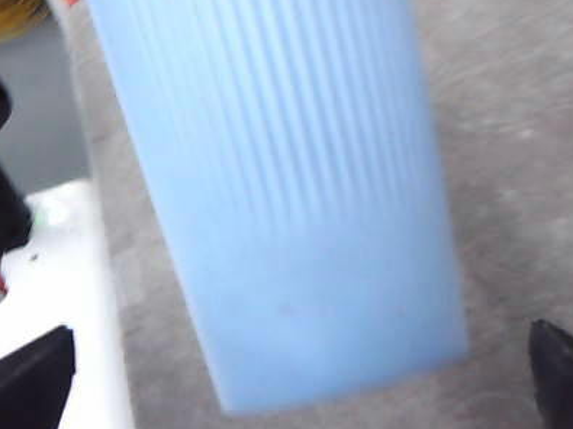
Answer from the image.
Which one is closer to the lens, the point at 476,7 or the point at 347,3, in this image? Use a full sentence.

In the depth comparison of the point at 476,7 and the point at 347,3, the closer one is the point at 347,3.

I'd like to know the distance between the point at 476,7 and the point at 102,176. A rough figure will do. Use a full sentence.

The point at 102,176 lies at a distance from the point at 476,7 of about 367 mm.

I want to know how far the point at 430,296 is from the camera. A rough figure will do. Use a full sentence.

The point at 430,296 lies at roughly 149 mm from the camera.

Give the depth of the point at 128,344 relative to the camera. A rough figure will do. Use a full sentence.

Seen from the camera, the point at 128,344 lies at a depth of 399 mm.

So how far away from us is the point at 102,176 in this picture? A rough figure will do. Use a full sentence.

Along the camera's viewing axis, the point at 102,176 is 527 mm out.

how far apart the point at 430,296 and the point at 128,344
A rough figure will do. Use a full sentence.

The direct distance between the point at 430,296 and the point at 128,344 works out to 287 mm.

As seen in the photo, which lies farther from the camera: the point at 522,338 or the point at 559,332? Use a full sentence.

Between the point at 522,338 and the point at 559,332, the more distant from the lens is the point at 522,338.

